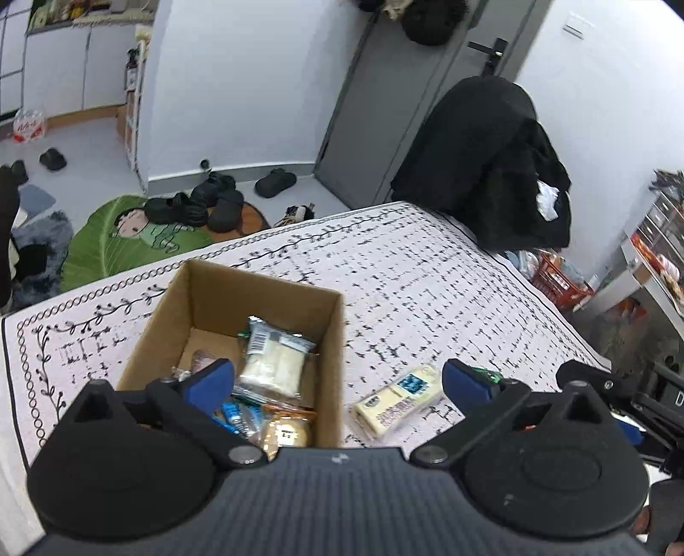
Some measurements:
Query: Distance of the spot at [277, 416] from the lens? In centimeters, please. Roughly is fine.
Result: 24 centimeters.
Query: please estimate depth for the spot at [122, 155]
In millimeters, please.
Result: 1261 millimeters.
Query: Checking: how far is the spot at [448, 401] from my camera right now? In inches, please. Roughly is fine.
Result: 14 inches.
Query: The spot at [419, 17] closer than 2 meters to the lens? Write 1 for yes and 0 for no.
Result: 1
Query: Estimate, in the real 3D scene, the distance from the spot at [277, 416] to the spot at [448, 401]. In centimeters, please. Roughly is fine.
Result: 21 centimeters.
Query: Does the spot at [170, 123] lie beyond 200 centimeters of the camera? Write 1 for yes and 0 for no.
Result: 0
